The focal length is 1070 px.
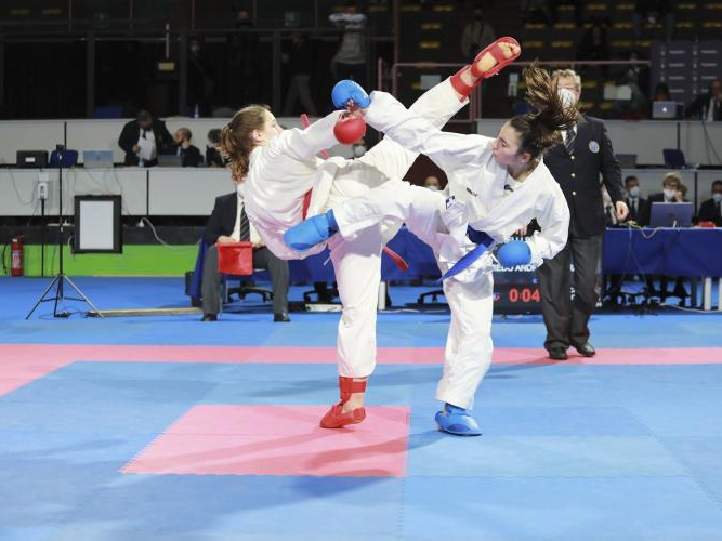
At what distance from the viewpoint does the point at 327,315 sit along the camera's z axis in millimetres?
11101

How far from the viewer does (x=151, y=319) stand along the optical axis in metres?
10.7

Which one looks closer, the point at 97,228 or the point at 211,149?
the point at 97,228

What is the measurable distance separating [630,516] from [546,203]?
65.4 inches

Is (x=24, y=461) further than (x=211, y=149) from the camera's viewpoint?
No

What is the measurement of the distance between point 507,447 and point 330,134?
5.55 ft

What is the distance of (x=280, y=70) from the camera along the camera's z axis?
59.0 feet

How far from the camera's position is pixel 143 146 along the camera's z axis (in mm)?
16367

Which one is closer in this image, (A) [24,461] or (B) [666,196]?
(A) [24,461]

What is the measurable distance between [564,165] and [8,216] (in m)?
11.2

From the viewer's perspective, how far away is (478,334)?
17.3 ft

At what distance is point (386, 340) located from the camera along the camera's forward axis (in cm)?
909

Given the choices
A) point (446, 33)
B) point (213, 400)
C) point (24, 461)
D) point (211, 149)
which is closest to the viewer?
point (24, 461)

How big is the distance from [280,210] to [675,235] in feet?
23.0

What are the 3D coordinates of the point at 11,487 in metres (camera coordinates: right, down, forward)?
(-1.43, 0.89, 4.39)

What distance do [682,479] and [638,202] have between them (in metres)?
9.50

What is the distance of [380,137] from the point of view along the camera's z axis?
667 inches

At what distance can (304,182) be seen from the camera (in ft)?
17.3

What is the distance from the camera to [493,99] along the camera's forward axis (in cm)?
1965

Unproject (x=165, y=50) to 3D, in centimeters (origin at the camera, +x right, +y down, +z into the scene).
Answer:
(-343, -386, 1874)

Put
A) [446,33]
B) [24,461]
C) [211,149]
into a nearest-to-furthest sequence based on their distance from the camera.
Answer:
[24,461] < [211,149] < [446,33]

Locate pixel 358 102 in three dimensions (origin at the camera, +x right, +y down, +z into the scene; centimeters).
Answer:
(-1, -74, 472)

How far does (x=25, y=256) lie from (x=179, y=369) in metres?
9.52
